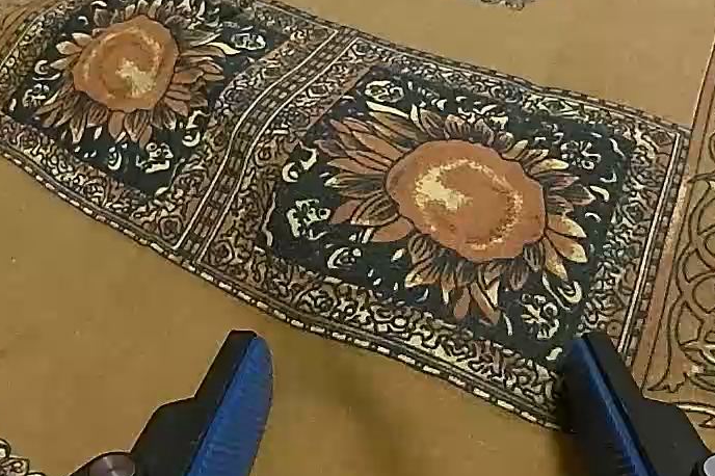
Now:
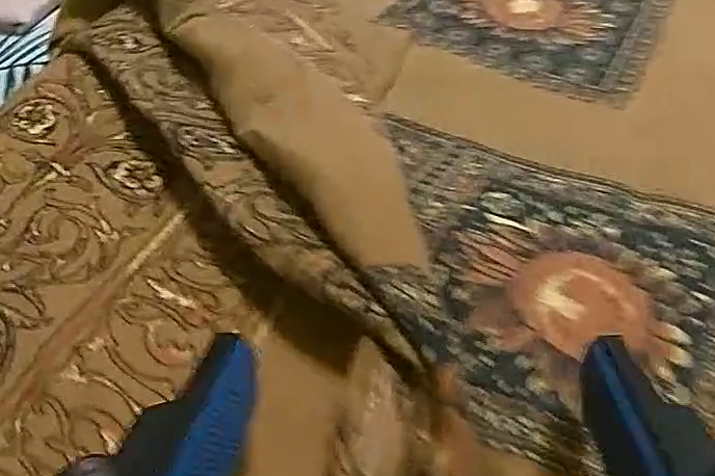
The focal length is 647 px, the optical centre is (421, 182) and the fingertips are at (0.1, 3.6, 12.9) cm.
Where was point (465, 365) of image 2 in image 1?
[334, 258]
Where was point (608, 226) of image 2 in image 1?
[500, 116]
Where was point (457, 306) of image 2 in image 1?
[328, 194]
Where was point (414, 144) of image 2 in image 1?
[295, 31]
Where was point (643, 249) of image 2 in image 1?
[538, 140]
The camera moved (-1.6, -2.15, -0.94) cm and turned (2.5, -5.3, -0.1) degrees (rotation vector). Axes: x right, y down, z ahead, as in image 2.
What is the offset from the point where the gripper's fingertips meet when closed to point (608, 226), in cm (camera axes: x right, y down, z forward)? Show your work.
Same point in image 1: (500, 116)
Lens distortion: small
Corrected for the turn = (500, 116) rotated by (-2.5, 5.3, 0.1) degrees = (561, 144)
Shift in y = 144 − 226 = -82 px
Pixels from centre = 144 − 182 = -38 px
Depth = (focal length × move down − pixels from centre × move ahead) ÷ shift = (647 × (-2.15) − (-38) × (-0.94)) ÷ (-82) = (-1391.05 − 35.72) ÷ (-82) = -1426.77 ÷ (-82) = 17.4 cm
Right of the camera ≈ 5.2 cm
Down from the camera ≈ 1.2 cm
Offset = (right, down, depth) − fingertips = (5.2, 1.2, 17.4) − (0.1, 3.6, 12.9) = (5.1, -2.4, 4.5) cm
Would closing now pinch that exact spot? no
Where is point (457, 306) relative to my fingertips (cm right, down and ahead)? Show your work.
Same point in image 1: (328, 194)
Lens distortion: small
Corrected for the turn = (328, 194) rotated by (-2.5, 5.3, 0.1) degrees = (388, 222)
Shift in y = 222 − 306 = -84 px
Pixels from centre = 222 − 182 = 40 px
Depth = (focal length × move down − pixels from centre × move ahead) ÷ shift = (647 × (-2.15) − 40 × (-0.94)) ÷ (-84) = (-1391.05 − (-37.6)) ÷ (-84) = -1353.45 ÷ (-84) = 16.1 cm
Right of the camera = (x − centre x) × depth ÷ focal length = (457 − 421) × 16.1 ÷ 647 = 0.9 cm
Down from the camera = (y − centre y) × depth ÷ focal length = (306 − 182) × 16.1 ÷ 647 = 3.1 cm
Offset = (right, down, depth) − fingertips = (0.9, 3.1, 16.1) − (0.1, 3.6, 12.9) = (0.8, -0.5, 3.2) cm
Would closing now pinch that exact spot? no
